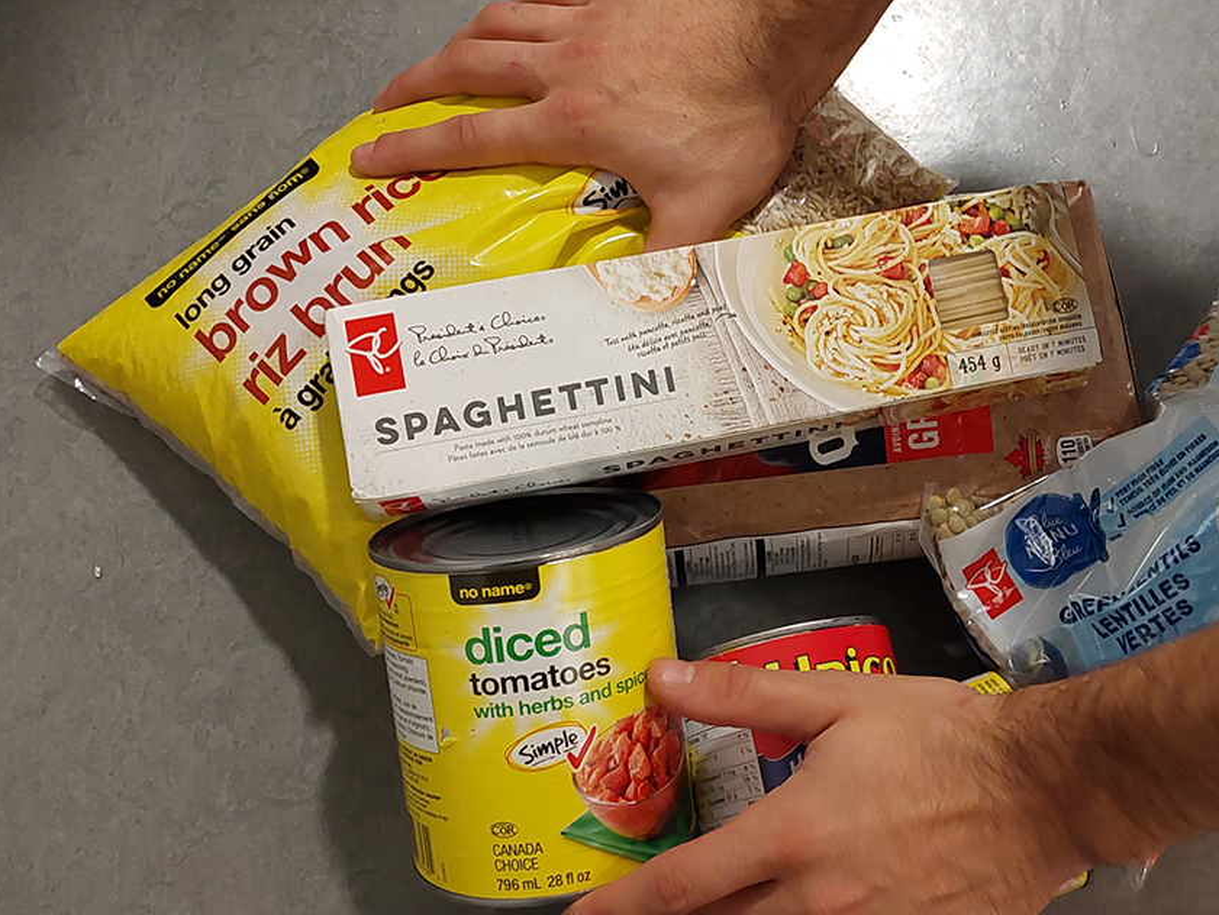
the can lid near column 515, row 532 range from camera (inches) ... 18.3
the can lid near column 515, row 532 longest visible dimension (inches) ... 4.0
